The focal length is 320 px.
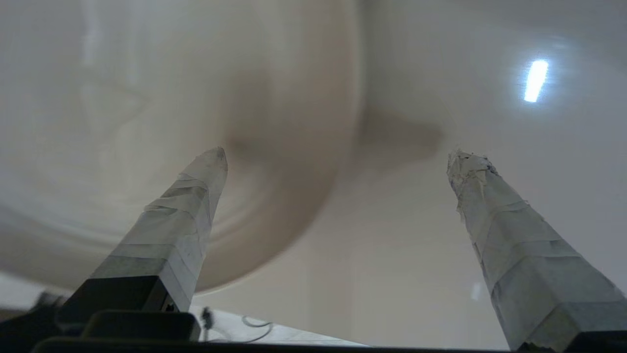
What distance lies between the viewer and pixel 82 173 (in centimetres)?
17.0
